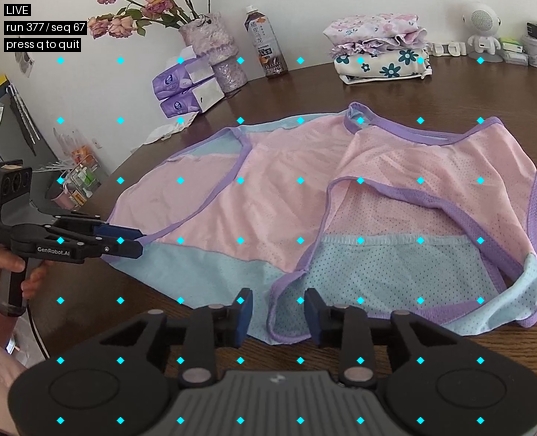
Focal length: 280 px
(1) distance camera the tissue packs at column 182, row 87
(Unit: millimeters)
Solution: About 605 millimetres
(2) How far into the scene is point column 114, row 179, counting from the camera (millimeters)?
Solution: About 565 millimetres
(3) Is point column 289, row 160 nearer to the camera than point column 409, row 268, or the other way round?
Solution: Point column 409, row 268
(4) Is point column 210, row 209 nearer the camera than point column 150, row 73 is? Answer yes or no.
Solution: Yes
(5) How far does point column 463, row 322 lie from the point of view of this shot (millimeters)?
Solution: About 111 millimetres
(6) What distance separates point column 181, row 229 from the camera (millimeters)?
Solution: About 284 millimetres
